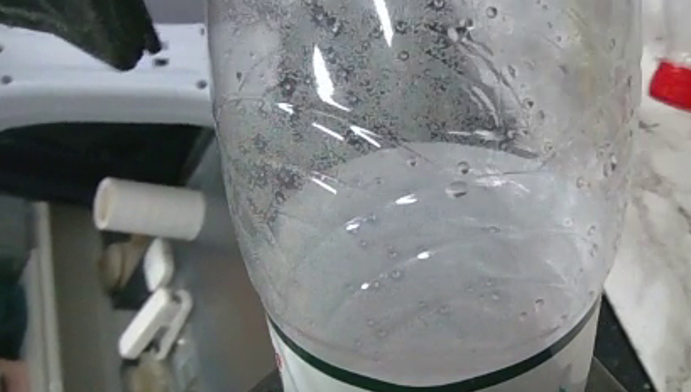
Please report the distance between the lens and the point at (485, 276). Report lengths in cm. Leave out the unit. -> 8.1
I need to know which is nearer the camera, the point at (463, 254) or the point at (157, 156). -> point at (463, 254)
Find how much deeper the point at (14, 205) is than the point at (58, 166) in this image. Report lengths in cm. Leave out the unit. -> 154.0
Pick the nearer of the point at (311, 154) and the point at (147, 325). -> point at (311, 154)
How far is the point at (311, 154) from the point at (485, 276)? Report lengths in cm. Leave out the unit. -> 2.3
